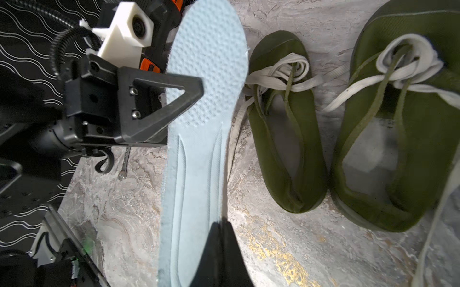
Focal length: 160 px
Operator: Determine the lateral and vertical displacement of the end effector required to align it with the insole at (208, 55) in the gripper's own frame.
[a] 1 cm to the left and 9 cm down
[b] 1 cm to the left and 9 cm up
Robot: [b]
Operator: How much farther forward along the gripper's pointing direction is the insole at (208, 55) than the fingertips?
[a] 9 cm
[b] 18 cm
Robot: [a]
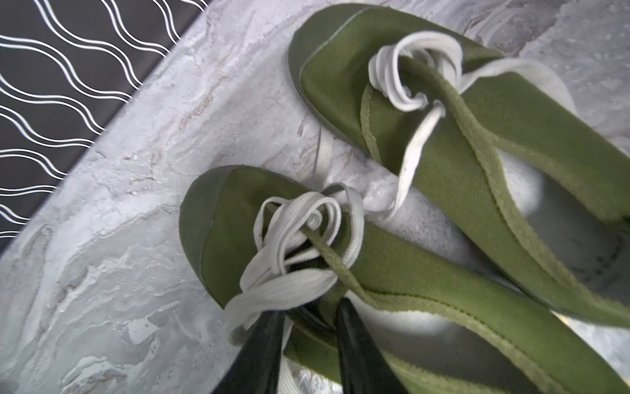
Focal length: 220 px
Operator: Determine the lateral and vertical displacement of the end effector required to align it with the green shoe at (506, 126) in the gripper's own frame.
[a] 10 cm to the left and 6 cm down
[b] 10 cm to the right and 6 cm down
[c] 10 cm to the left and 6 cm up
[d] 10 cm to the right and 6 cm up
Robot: [d]
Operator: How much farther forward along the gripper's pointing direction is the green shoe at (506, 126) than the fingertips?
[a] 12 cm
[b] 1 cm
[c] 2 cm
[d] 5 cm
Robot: [d]
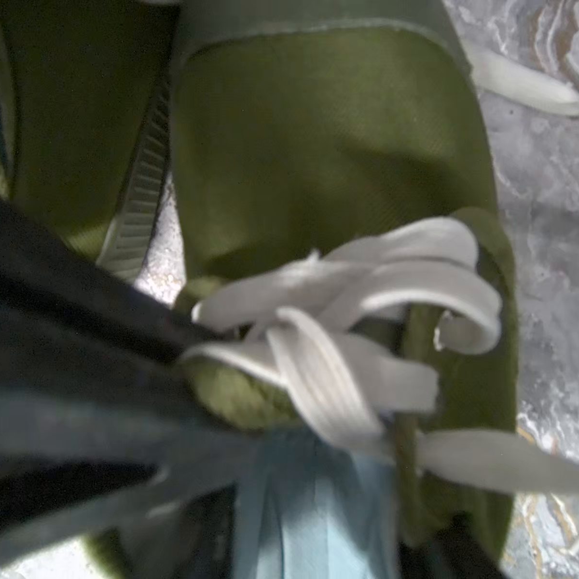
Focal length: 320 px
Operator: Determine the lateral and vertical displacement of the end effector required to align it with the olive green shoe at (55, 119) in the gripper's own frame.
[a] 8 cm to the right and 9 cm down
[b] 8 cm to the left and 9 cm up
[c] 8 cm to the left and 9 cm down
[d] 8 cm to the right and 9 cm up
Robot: [b]
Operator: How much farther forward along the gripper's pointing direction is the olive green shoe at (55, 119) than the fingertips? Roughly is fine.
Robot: 5 cm
